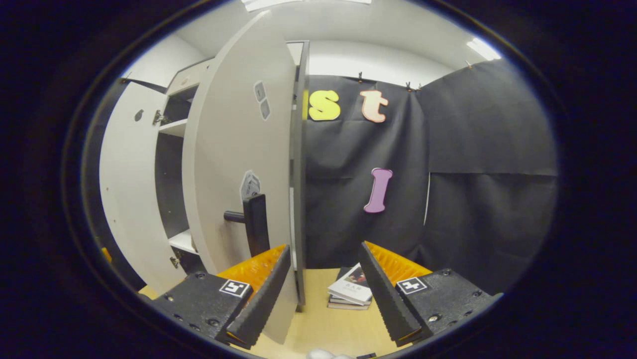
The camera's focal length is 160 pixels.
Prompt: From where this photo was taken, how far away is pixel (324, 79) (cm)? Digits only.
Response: 87

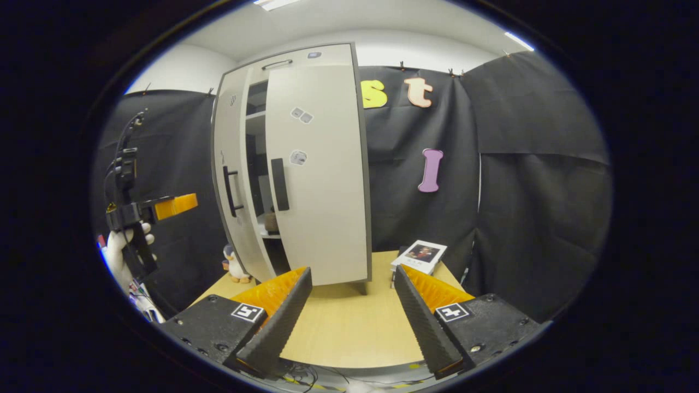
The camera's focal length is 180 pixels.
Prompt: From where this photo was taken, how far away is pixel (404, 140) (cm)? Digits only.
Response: 96

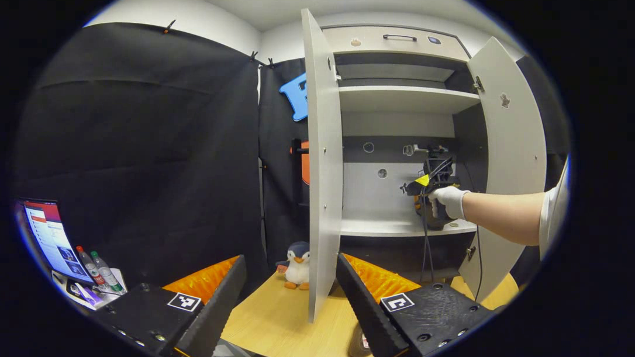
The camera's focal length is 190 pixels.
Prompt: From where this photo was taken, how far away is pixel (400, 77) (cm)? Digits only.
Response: 65

